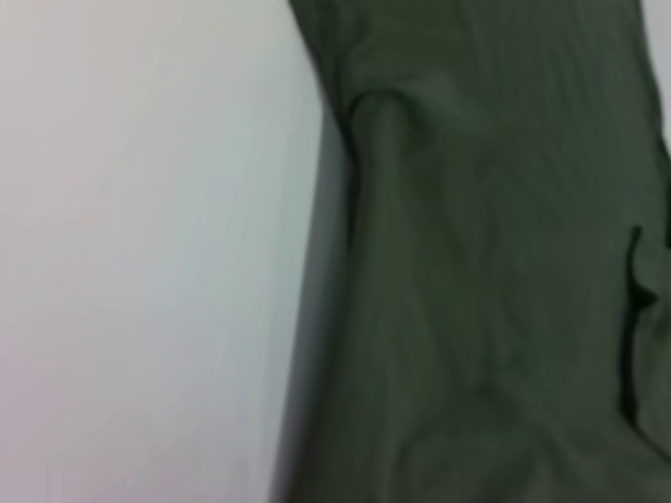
In camera coordinates, pixel (251, 293) has a depth of 22.6 cm.
Between pixel (479, 350) and pixel (233, 145), the greater distance from the camera belongs to pixel (479, 350).
Between pixel (25, 234) and pixel (592, 38), the more distant from the lens is pixel (592, 38).
Comparing how far pixel (594, 366) and pixel (326, 329) are from the camera, the farther is pixel (594, 366).
Going straight from pixel (594, 366) to pixel (233, 145) covers 28.6 cm.
